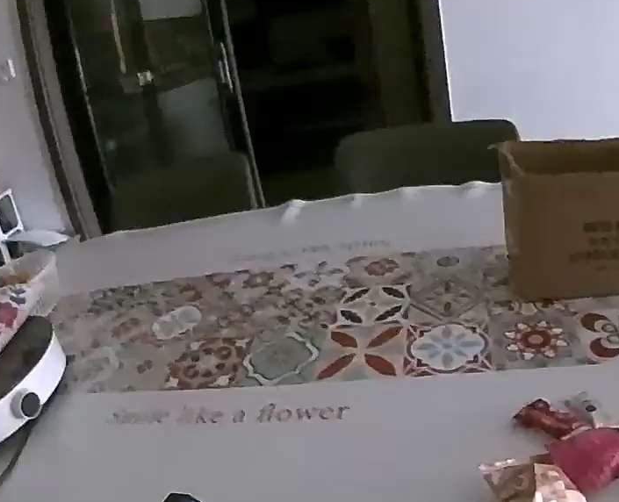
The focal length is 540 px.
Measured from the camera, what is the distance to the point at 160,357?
2.111 feet

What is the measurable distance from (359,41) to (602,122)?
0.870 metres

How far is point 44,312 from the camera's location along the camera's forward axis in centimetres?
86.9

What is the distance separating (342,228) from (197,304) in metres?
0.276

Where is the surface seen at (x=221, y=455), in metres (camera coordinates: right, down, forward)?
(-0.084, 0.177, 0.454)

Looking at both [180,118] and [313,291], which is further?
[180,118]

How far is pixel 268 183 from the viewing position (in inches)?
80.88

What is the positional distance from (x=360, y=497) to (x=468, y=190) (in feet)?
2.257

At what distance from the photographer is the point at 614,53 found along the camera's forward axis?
1.441 m

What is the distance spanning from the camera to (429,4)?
1521 mm

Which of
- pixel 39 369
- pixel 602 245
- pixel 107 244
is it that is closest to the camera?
pixel 602 245

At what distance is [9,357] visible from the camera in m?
0.611

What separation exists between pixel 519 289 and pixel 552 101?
123.8 centimetres

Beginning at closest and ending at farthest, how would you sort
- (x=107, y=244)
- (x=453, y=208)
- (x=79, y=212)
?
(x=453, y=208) → (x=107, y=244) → (x=79, y=212)

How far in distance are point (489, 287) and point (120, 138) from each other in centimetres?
184.4

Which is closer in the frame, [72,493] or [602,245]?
[72,493]

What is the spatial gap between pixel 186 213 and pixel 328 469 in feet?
2.793

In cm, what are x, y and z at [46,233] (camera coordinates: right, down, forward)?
(-114.2, -11.9, 213.8)

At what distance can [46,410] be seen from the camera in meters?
0.599

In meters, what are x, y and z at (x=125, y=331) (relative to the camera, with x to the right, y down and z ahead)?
(-0.266, 0.104, 0.738)

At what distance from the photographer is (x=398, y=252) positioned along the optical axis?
75.9 cm

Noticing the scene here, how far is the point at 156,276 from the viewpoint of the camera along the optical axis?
897 millimetres

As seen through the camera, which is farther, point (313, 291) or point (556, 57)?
point (556, 57)
